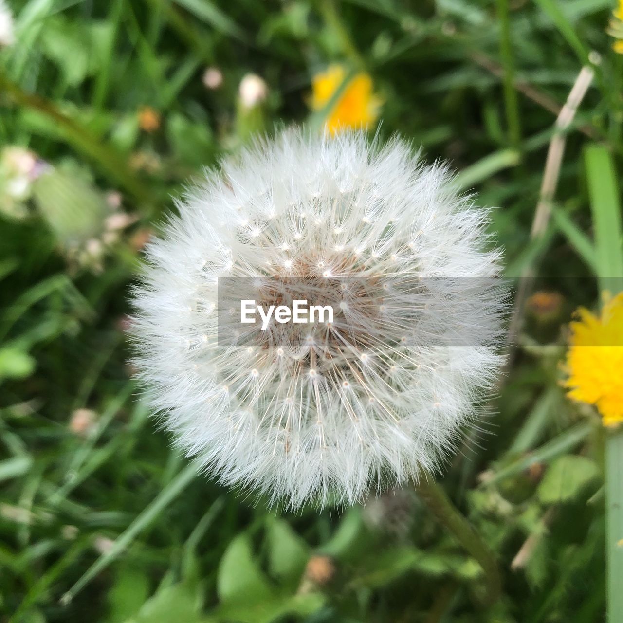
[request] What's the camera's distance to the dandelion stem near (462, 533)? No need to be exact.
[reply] 17 cm.
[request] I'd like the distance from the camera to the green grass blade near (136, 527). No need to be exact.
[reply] 19 cm.
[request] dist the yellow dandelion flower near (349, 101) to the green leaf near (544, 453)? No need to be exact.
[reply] 11 cm.
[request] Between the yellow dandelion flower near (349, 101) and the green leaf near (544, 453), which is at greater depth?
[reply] The yellow dandelion flower.
